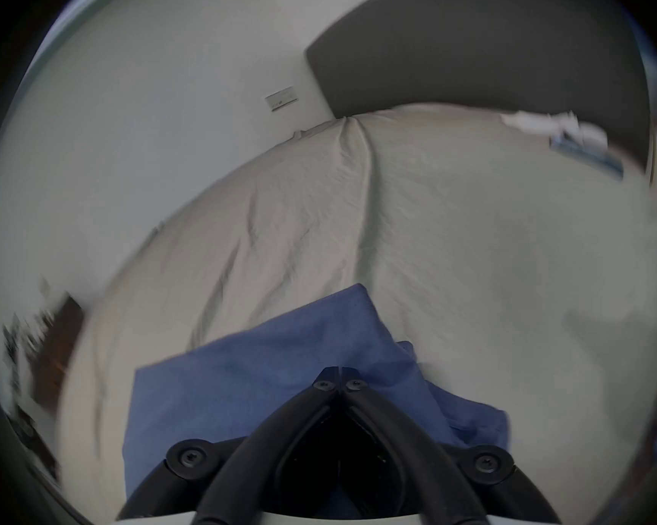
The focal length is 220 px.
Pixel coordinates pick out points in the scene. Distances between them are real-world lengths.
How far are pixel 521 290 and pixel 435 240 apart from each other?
82 mm

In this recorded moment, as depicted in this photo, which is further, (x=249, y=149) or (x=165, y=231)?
(x=249, y=149)

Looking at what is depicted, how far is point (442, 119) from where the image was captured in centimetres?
41.5

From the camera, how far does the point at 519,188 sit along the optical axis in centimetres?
16.5

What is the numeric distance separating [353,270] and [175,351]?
221 mm

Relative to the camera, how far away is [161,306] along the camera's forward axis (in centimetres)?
29.1

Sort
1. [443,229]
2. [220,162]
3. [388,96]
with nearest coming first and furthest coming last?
[443,229], [388,96], [220,162]

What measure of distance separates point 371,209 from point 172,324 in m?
0.298

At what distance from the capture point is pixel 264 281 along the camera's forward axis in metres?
0.217

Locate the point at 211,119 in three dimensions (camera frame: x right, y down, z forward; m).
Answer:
(-0.642, -0.782, 0.906)

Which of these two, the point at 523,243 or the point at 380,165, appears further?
the point at 380,165

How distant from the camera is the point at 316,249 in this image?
0.724 ft

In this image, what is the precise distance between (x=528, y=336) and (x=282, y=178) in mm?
509

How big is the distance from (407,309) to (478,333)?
50 millimetres

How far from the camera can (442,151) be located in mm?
281

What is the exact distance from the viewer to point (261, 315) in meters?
0.184

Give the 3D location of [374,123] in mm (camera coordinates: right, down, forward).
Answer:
(138, -443, 586)

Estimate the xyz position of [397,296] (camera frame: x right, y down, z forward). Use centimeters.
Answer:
(4.9, 2.4, 14.6)

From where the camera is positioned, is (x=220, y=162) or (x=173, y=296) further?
(x=220, y=162)

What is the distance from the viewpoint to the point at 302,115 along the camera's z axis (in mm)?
1112

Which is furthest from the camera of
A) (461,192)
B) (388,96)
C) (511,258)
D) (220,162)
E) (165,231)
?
(220,162)

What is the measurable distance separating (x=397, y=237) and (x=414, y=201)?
6.0 centimetres

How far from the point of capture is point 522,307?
10.0 centimetres
